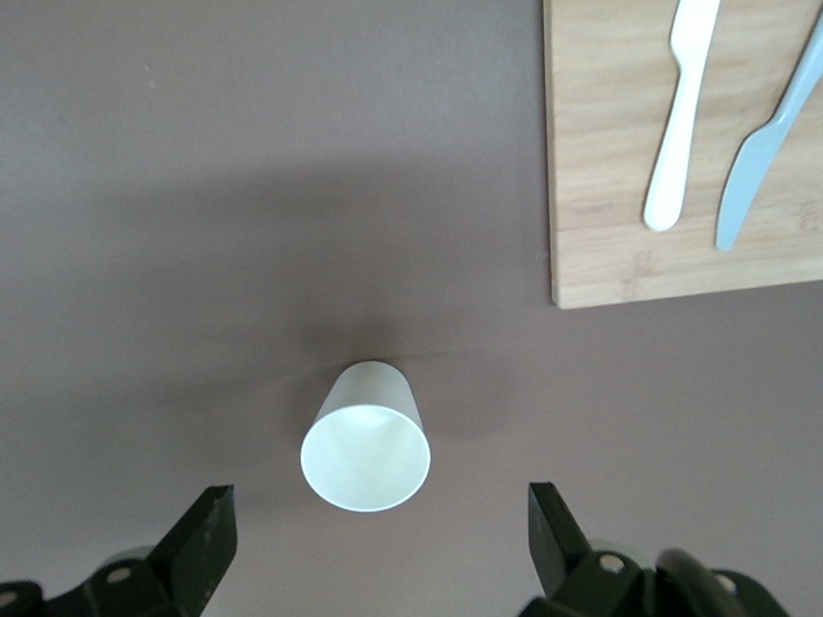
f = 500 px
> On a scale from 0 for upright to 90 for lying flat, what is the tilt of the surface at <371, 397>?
7°.
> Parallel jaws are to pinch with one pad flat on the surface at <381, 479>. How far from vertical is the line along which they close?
72°.
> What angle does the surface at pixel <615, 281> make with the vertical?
89°.
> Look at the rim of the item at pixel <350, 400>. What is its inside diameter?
6.8 centimetres.
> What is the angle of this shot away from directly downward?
19°.
